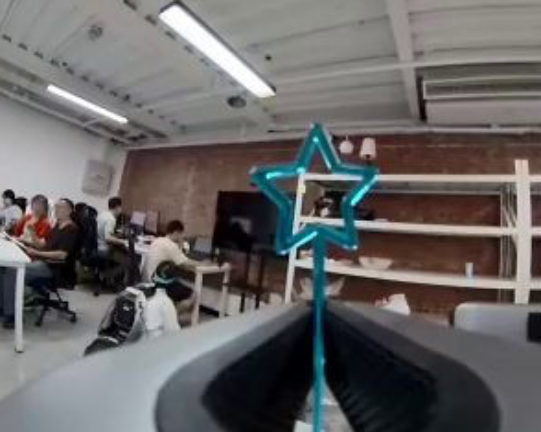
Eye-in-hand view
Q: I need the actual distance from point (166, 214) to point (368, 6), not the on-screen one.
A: 14.4 feet
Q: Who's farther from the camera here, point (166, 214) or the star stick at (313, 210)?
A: point (166, 214)
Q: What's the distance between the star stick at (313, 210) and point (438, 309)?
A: 5.4 feet
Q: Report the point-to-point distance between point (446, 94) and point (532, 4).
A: 3.4 feet
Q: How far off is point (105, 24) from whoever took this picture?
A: 7.1 feet
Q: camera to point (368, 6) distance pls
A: 5.1 feet
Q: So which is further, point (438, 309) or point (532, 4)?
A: point (438, 309)
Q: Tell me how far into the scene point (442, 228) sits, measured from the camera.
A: 6.6 feet
